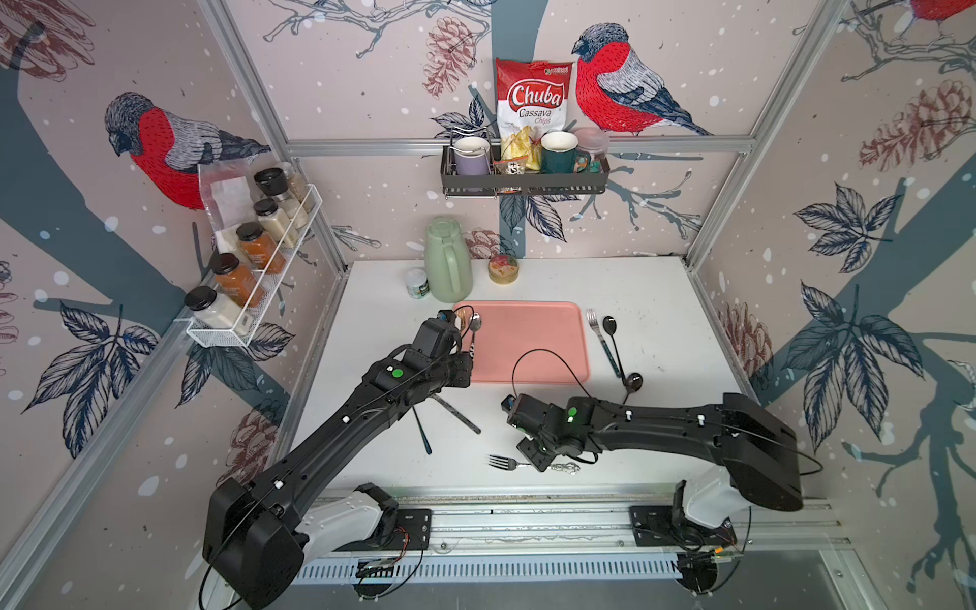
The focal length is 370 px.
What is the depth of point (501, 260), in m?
1.211
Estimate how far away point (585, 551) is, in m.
0.725
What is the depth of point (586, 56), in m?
0.831
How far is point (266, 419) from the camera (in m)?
0.886
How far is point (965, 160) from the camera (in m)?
0.540
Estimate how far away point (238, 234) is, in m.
0.709
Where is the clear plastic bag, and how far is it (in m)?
(228, 186), 0.708 m
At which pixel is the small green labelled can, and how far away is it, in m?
(418, 285), 1.109 m
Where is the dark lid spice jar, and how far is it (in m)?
(272, 181), 0.797 m
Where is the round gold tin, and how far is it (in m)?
(502, 269), 1.173 m
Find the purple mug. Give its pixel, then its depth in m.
(473, 153), 0.808 m
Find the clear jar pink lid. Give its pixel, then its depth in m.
(594, 141), 0.863 m
